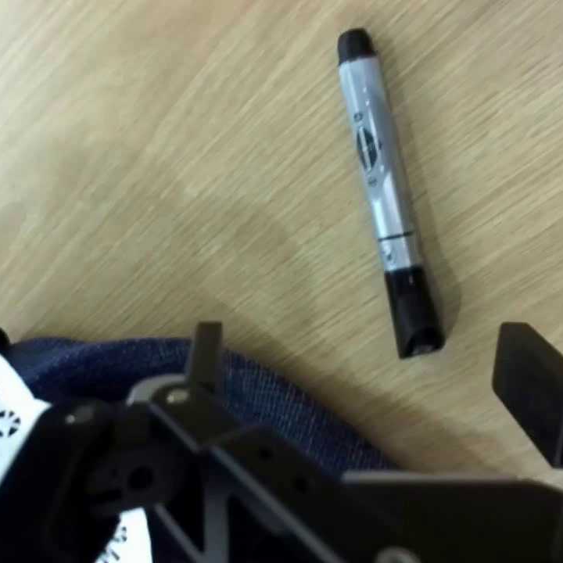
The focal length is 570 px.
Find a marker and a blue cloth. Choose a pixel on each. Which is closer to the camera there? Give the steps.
Marker: at (369, 116), depth ≈ 21.9 cm
Blue cloth: at (67, 368), depth ≈ 25.2 cm
Depths: 21.9 < 25.2
Closer: marker
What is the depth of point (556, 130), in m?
0.206
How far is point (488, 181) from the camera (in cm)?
21.8
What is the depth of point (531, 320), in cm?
22.1
